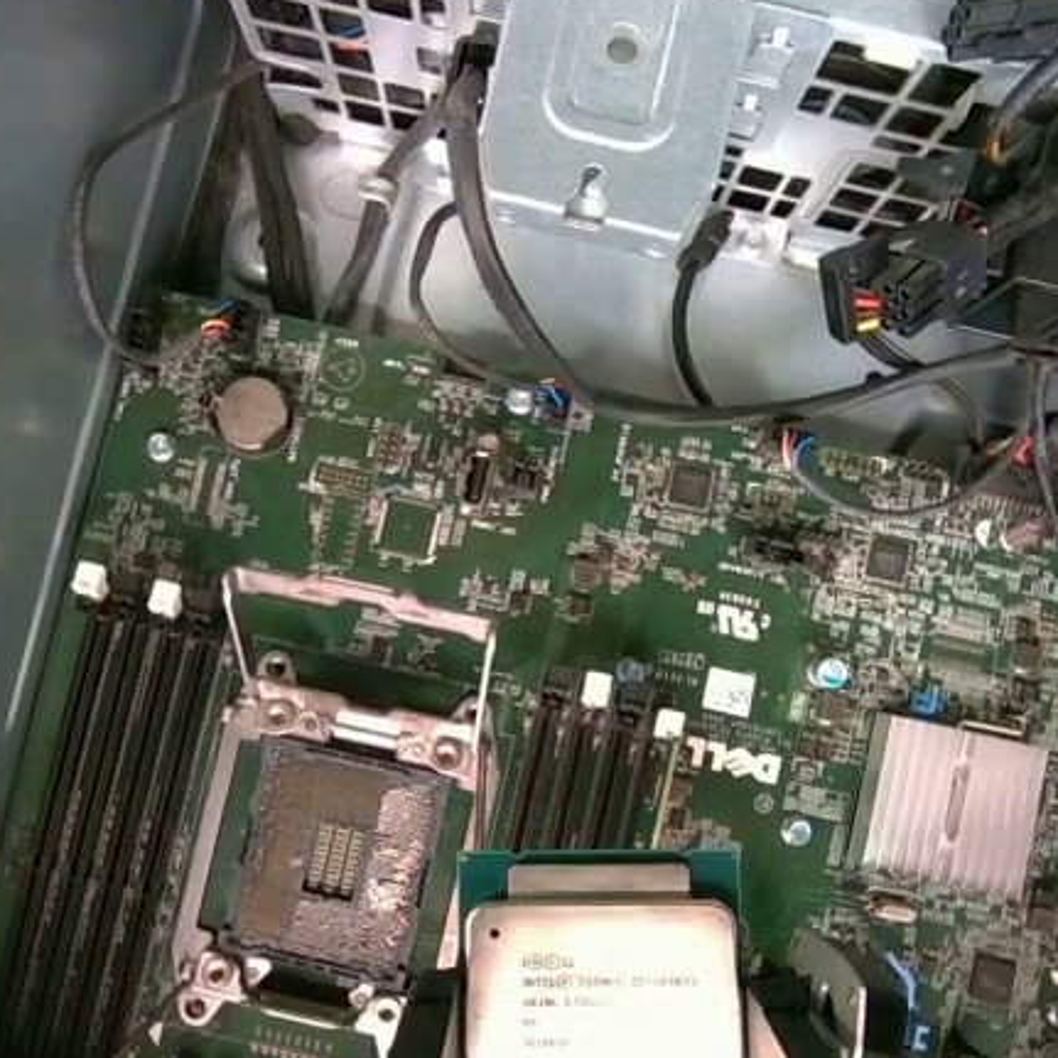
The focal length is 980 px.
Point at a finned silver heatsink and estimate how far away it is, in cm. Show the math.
Location: (948, 801)
Endpoints: (863, 791), (1034, 824)
Size in the image = √((1034 − 863)² + (824 − 791)²) = 174 px
Physical size ≈ 4.5 cm
Distance from the camera = focal length × physical size ÷ size in the image = 980 × 4.5 ÷ 174 = 25.3 cm
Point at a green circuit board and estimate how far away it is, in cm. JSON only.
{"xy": [659, 560], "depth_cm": 27.0}
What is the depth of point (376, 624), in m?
0.268
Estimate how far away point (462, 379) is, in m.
0.269
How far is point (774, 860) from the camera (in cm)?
26.5
